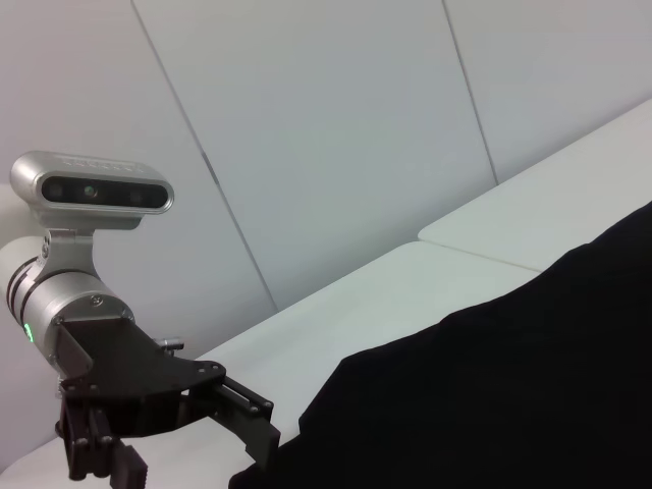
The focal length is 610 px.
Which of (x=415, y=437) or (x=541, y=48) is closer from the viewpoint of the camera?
(x=415, y=437)

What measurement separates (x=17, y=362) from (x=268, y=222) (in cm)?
35.3

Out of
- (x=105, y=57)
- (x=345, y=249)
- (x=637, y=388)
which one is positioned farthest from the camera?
(x=345, y=249)

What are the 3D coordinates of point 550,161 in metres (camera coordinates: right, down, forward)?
(0.331, -0.129, 0.941)

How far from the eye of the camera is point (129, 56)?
2.437 feet

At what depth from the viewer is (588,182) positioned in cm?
81.0

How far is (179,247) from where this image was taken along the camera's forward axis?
818 millimetres

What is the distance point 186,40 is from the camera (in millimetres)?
761

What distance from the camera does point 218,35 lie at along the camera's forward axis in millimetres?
772

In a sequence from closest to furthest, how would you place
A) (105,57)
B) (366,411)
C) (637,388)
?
(637,388) < (366,411) < (105,57)

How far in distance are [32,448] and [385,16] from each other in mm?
714

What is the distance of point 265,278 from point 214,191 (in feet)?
0.47

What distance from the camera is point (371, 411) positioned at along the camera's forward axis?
1.717 ft

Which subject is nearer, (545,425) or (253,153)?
(545,425)

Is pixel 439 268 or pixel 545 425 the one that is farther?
pixel 439 268

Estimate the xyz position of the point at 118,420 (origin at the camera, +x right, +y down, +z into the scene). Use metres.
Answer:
(-0.115, 0.094, 0.337)

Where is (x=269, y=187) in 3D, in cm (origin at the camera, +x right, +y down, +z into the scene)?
(-8.5, -8.0, 84.0)

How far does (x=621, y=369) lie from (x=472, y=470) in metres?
0.14

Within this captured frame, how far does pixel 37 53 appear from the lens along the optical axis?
70.9cm

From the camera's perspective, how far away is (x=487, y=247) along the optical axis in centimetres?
75.1

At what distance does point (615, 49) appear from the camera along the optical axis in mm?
983

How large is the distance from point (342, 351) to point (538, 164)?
1.605 feet

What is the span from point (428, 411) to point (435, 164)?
1.644 ft
